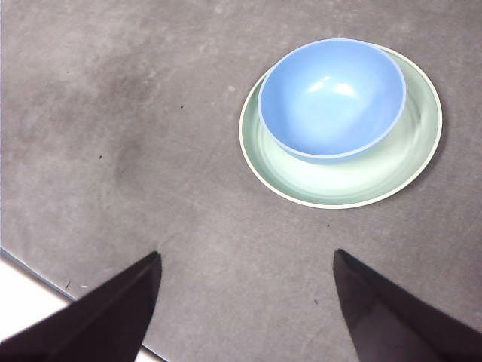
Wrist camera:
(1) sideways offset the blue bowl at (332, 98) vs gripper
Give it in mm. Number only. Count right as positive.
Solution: 96
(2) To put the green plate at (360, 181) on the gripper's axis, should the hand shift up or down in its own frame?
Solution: down
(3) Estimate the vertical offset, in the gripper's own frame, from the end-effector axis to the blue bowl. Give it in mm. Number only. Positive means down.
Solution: -19
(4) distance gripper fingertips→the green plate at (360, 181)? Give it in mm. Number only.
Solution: 241
